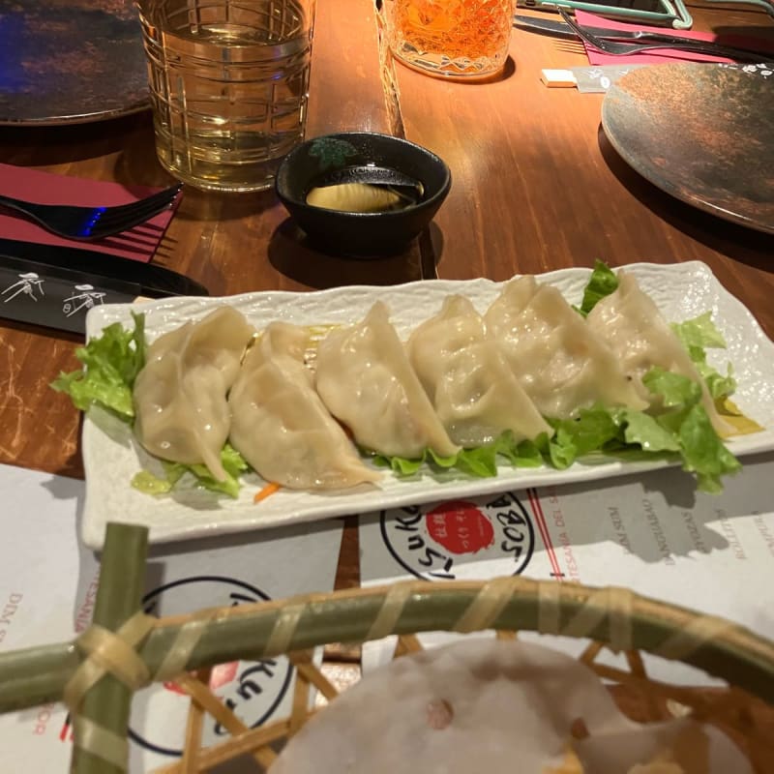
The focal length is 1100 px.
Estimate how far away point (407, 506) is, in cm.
44.5
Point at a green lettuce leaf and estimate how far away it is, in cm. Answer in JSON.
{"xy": [692, 429], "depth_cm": 46.1}
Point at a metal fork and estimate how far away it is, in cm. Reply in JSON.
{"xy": [649, 46], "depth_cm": 85.6}
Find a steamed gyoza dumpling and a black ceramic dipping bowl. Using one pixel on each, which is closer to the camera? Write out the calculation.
Steamed gyoza dumpling: pixel (192, 390), depth ≈ 46.2 cm
Black ceramic dipping bowl: pixel (352, 223), depth ≈ 53.5 cm
Comparison: 46.2 < 53.5
Closer to the camera: steamed gyoza dumpling
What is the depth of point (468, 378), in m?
0.491
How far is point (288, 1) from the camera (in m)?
0.597
